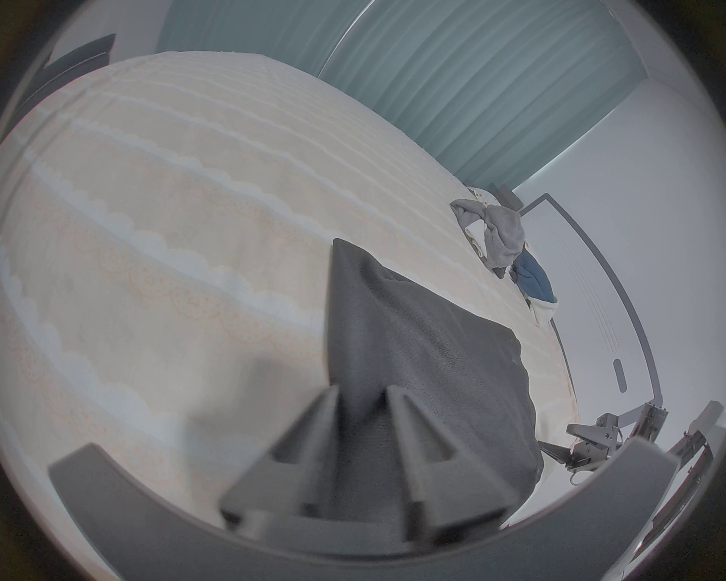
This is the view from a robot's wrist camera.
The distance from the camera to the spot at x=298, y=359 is 10.0 centimetres.
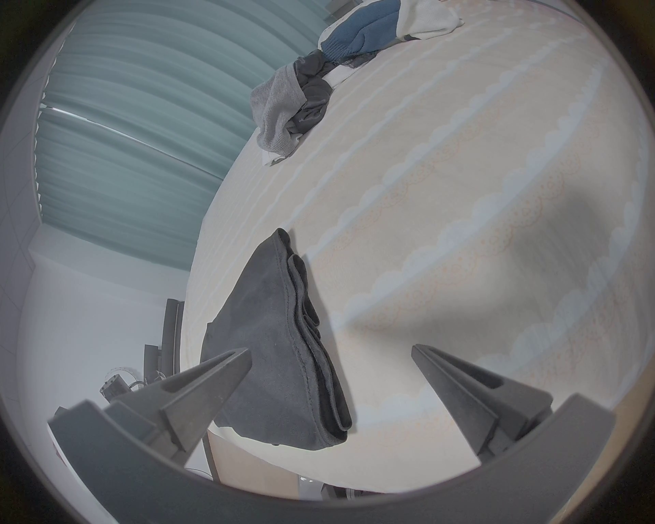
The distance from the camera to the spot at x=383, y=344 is 10.9 centimetres.
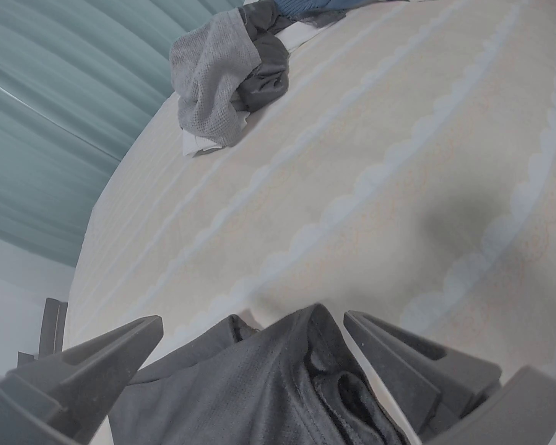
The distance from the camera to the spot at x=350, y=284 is 10.8 centimetres.
